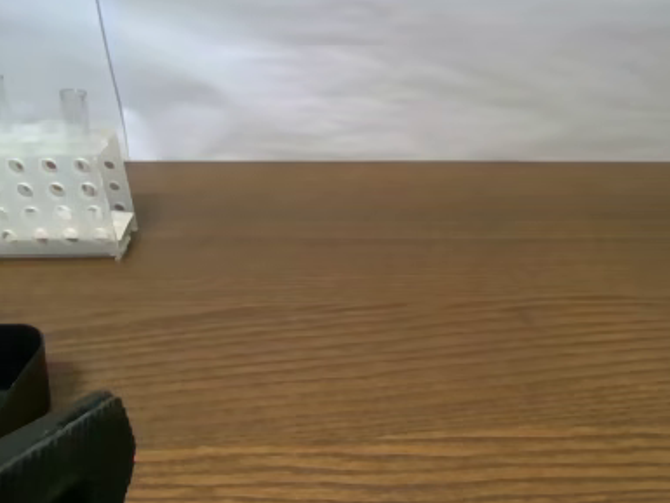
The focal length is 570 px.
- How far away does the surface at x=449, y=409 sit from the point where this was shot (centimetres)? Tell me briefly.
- The distance between the lens and the surface at x=449, y=409 is 32.5 cm.
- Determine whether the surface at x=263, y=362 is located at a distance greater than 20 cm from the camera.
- yes
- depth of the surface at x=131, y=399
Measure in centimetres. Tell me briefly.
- From the lens, the surface at x=131, y=399 is about 34.2 cm away.
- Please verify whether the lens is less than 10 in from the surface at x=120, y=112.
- no
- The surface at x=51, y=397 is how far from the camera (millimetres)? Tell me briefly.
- The surface at x=51, y=397 is at a depth of 346 mm.
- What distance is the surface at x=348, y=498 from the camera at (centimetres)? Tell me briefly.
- The distance from the camera to the surface at x=348, y=498 is 28.0 cm.
